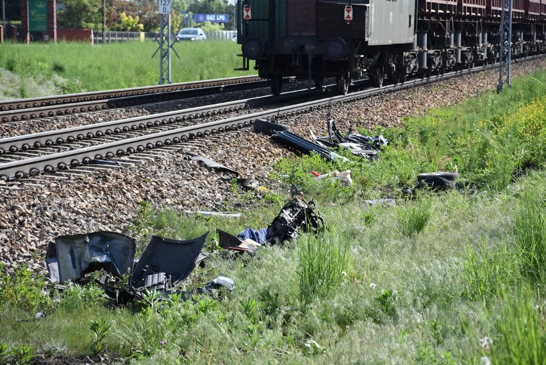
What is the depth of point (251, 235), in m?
14.516
